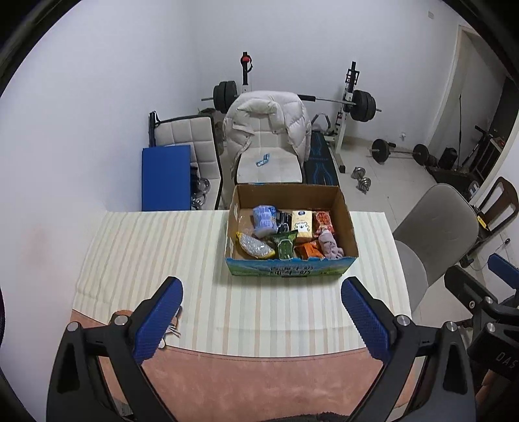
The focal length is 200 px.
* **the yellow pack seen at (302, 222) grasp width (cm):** 6.2
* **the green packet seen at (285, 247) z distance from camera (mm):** 526
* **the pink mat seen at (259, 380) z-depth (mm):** 367
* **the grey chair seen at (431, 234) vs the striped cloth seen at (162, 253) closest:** striped cloth
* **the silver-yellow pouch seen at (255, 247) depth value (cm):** 54.9
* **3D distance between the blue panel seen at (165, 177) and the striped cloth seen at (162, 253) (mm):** 563
